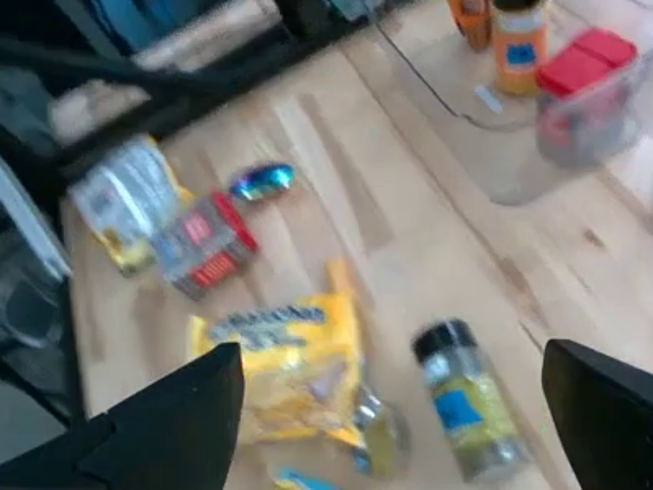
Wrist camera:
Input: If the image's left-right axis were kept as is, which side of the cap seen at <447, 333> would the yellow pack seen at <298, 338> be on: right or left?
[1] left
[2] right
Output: 1
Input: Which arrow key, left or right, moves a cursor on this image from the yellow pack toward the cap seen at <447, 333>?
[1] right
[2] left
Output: 1
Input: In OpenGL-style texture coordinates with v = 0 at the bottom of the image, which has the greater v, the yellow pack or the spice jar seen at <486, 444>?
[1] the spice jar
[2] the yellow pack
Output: 2
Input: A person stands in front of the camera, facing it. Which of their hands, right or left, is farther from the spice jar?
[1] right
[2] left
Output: 1
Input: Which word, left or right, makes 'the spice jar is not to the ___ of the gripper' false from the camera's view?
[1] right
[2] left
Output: 1
